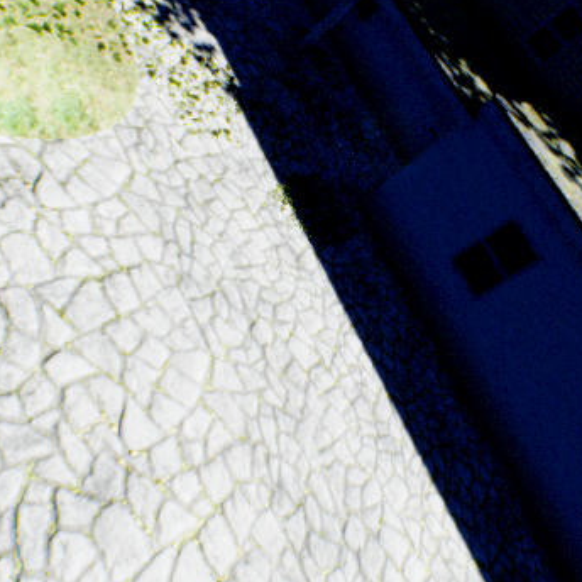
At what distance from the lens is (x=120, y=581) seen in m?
4.30

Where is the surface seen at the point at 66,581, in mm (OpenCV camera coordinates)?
(-1476, 1941, 4070)

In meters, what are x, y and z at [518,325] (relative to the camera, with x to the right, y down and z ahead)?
(4.22, 0.63, 9.61)

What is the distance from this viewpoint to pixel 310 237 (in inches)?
352

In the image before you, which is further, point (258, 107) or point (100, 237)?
point (258, 107)

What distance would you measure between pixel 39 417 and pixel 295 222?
17.2 ft

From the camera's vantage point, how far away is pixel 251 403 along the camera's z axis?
6113mm

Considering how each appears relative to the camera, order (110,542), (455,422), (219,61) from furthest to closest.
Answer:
1. (219,61)
2. (455,422)
3. (110,542)

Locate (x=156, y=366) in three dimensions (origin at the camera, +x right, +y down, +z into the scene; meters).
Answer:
(-1.25, 0.70, 5.50)

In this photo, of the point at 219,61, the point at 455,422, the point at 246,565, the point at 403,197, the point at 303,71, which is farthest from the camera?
the point at 303,71

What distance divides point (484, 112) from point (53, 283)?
26.5ft

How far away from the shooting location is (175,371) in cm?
562

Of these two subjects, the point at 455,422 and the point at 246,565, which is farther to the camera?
the point at 455,422

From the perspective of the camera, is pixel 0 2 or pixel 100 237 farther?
pixel 0 2

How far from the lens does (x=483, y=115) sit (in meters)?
9.78

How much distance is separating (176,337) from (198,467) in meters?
1.33

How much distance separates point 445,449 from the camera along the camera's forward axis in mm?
8526

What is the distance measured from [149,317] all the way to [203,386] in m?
0.89

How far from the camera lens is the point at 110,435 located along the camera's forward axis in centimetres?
482

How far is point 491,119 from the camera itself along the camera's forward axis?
9.63m

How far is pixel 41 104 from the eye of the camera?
6.24 m

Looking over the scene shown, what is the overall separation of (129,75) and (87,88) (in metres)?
0.99

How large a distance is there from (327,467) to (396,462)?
1455 mm
